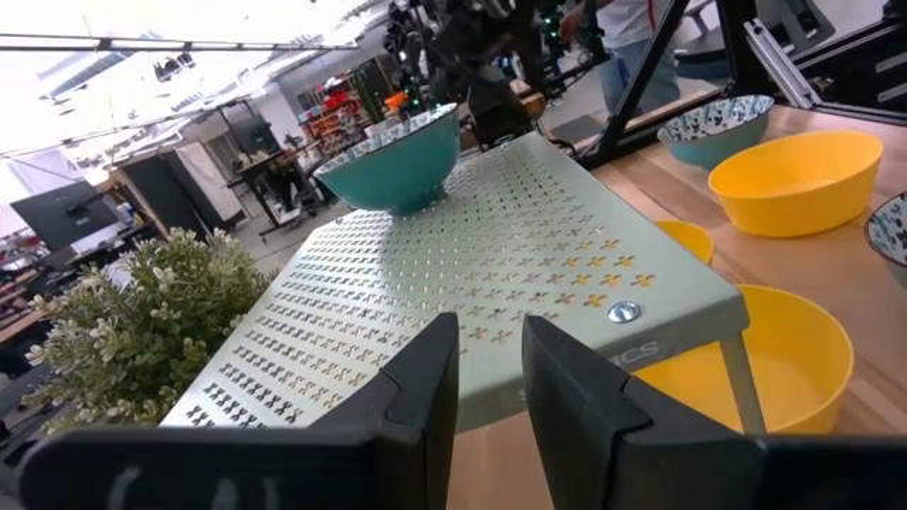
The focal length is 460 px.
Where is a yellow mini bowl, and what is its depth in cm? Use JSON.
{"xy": [804, 174], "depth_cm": 41.6}
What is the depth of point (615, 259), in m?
0.14
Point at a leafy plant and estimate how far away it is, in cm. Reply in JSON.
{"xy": [139, 332], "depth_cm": 30.8}
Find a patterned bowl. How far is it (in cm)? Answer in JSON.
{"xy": [880, 234], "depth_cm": 27.9}
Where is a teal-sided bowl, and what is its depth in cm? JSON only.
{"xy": [386, 176], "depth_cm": 31.2}
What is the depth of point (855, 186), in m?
0.33
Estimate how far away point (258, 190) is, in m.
3.92
